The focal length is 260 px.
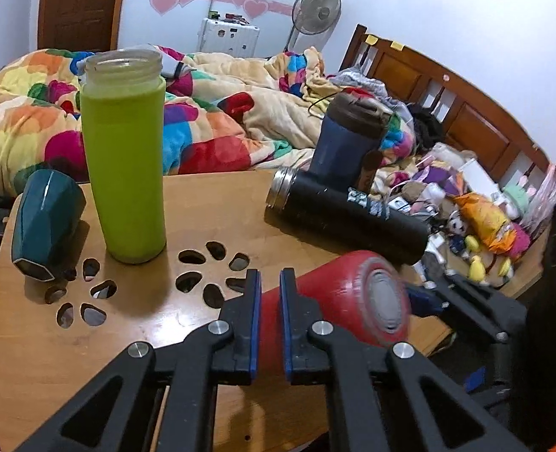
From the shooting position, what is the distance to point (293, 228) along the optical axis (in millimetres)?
321

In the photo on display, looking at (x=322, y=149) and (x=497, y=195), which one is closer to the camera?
(x=322, y=149)

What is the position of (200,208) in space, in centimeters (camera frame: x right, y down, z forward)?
(-9.2, -2.0, 30.2)

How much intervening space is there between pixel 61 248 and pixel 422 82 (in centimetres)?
153.6

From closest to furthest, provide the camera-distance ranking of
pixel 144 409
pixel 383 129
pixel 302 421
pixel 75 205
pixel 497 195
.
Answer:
1. pixel 144 409
2. pixel 302 421
3. pixel 75 205
4. pixel 383 129
5. pixel 497 195

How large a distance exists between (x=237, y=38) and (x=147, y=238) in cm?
171.6

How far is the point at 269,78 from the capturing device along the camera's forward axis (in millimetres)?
915

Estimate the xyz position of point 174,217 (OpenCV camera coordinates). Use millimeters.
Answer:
(-117, -9, 281)

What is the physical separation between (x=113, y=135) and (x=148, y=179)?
49 millimetres

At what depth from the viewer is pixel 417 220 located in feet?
0.993

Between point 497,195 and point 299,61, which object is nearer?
point 497,195

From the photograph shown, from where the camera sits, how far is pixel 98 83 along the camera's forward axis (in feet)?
0.360

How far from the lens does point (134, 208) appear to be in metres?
0.181

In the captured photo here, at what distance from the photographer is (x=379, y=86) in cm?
81.3

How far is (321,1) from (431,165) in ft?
4.491

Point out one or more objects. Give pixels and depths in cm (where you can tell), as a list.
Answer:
- blue tumbler (347, 142): 28.9 cm
- black flask (349, 217): 29.1 cm
- tall green bottle (125, 157): 14.8 cm
- colourful quilt (204, 115): 52.8 cm
- teal cup (44, 223)

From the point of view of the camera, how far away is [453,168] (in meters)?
0.905

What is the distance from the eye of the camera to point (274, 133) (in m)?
0.645
